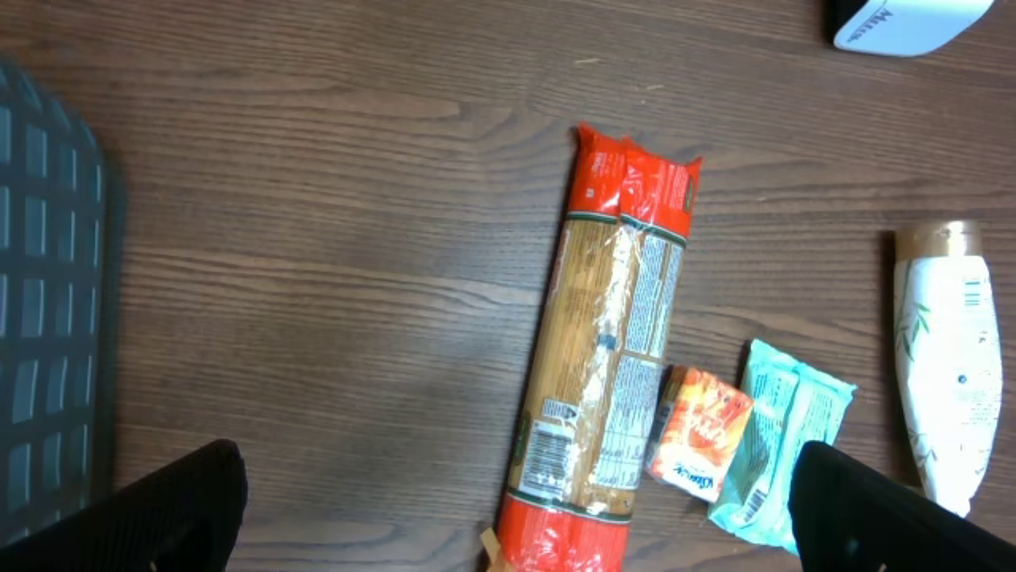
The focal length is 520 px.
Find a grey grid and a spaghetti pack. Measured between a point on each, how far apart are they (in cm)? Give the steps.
Grey grid: pixel (46, 318), depth ≈ 24.6 cm
Spaghetti pack: pixel (611, 350), depth ≈ 32.0 cm
Gap in the image plane ≈ 28.8 cm
Depth gap = 32.0 - 24.6 = 7.4 cm
Total distance = √(gap in the image plane² + depth gap²) = √(28.8² + 7.4²) = 29.7 cm
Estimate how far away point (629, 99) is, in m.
0.38
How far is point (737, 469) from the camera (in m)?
0.34
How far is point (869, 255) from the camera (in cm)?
39.1
